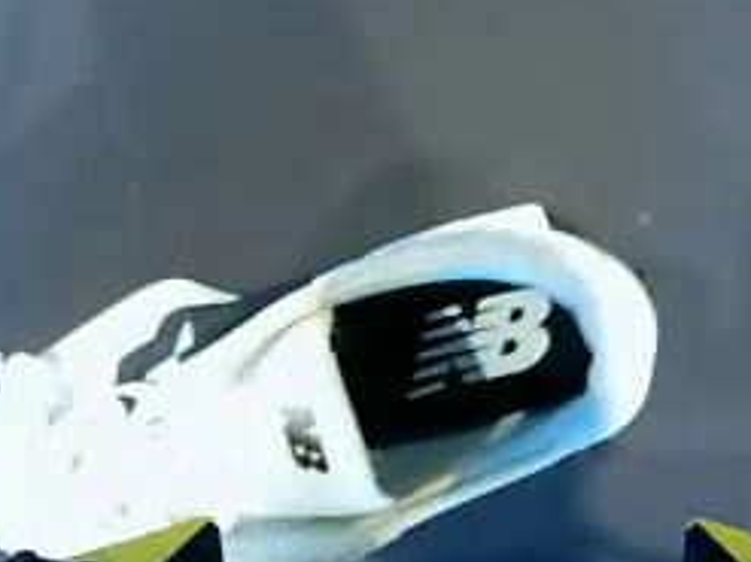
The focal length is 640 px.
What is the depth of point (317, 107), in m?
0.258
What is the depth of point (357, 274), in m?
0.179
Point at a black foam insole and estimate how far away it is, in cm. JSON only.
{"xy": [451, 356], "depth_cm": 22.7}
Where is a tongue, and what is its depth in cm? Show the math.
Position in the image: (308, 469)
Edge pixels: (267, 350), (320, 515)
Apparent size = sqrt((320 - 267)^2 + (515 - 350)^2) = 173 px
Real size ≈ 4.8 cm
Depth = focal length * real size / apparent size = 640 * 4.8 / 173 = 17.8 cm
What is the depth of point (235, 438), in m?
0.171
